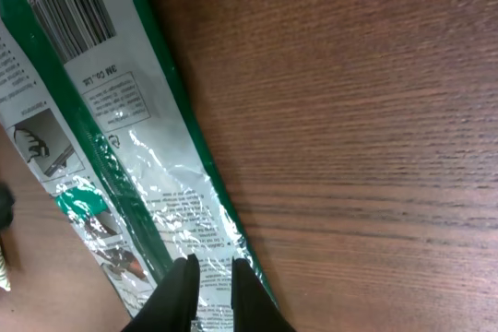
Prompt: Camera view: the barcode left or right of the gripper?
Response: Left.

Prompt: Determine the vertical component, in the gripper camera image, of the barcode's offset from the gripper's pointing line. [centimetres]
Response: 7.5 cm up.

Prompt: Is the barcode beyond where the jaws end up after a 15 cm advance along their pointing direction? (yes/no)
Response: No.

